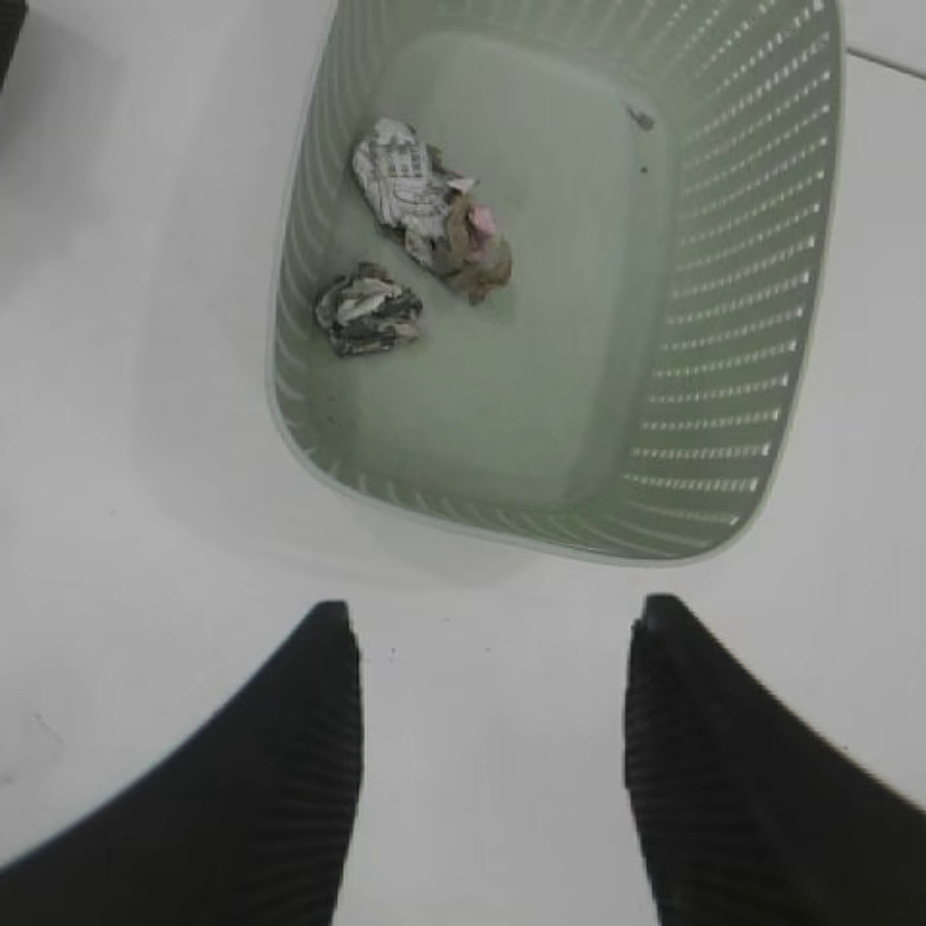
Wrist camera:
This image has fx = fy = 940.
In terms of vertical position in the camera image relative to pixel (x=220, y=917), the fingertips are further up.
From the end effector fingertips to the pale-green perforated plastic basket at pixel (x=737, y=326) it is 22.6 cm.
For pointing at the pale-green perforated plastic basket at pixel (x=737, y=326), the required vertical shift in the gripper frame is down.
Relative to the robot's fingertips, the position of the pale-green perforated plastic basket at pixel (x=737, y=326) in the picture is higher.
